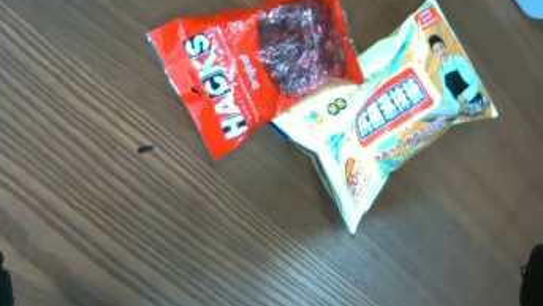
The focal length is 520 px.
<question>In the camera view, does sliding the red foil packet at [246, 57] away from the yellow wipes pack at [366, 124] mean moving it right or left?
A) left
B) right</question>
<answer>A</answer>
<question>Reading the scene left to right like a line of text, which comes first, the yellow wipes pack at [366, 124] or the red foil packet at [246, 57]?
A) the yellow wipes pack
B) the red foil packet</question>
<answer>B</answer>
